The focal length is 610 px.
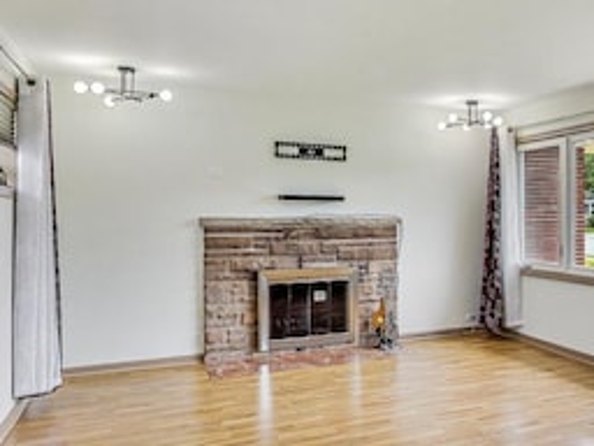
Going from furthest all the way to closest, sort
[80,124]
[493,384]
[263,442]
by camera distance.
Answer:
[80,124]
[493,384]
[263,442]

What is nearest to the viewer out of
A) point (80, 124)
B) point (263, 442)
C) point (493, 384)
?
point (263, 442)

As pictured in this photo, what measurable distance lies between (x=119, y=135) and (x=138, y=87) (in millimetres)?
441

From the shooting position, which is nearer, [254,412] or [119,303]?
[254,412]

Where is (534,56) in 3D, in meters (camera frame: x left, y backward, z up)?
(-1.68, -4.09, 1.18)

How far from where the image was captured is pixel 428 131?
21.0 ft

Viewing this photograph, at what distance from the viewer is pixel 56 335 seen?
478 centimetres

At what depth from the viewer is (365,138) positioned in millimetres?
6247

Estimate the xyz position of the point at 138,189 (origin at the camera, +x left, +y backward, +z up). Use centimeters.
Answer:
(127, -575, 28)

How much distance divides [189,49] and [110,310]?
2396mm

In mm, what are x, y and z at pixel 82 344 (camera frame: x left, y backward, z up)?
(1673, -5640, -1018)

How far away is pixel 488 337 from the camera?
244 inches

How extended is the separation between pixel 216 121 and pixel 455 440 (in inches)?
143

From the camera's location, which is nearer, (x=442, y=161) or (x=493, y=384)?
(x=493, y=384)

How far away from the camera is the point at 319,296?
610cm

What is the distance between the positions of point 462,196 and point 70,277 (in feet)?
12.3

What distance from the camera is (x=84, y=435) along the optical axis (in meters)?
4.10

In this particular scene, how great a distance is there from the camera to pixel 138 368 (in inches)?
225

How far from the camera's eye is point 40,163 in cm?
449

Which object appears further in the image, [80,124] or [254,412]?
[80,124]

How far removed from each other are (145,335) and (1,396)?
5.84 feet

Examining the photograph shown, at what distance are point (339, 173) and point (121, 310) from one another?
2295 mm

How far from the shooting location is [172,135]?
229 inches
